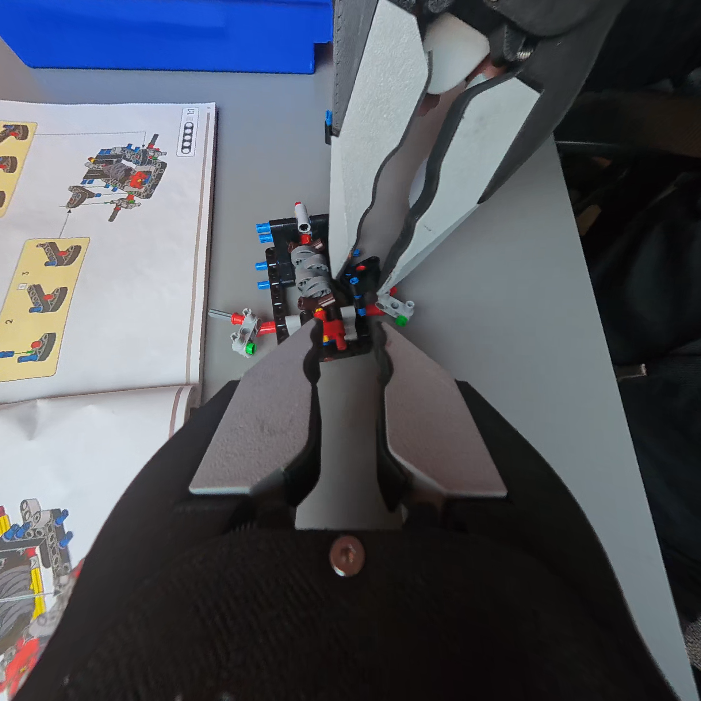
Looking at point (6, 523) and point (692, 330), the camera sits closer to point (6, 523).
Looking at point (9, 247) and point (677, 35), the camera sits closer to point (9, 247).
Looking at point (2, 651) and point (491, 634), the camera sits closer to point (491, 634).
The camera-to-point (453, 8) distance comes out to 4 inches.
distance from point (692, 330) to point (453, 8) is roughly 9 inches
